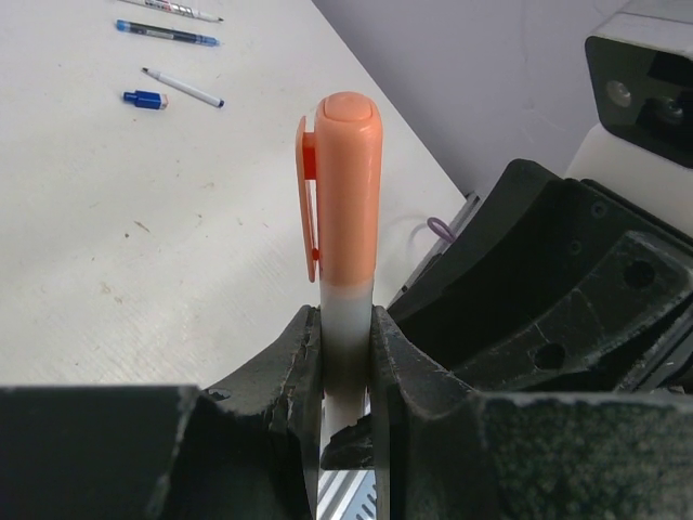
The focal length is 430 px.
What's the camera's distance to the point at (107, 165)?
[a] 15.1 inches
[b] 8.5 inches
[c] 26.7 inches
a
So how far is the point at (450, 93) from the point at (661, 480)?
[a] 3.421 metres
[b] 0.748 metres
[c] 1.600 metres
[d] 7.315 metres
b
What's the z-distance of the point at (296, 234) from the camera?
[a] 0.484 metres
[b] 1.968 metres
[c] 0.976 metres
a
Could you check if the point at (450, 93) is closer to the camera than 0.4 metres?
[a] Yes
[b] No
b
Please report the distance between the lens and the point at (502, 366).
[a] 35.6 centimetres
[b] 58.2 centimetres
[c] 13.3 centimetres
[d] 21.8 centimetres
c
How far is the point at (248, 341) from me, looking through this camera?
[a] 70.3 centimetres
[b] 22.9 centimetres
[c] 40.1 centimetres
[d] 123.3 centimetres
c
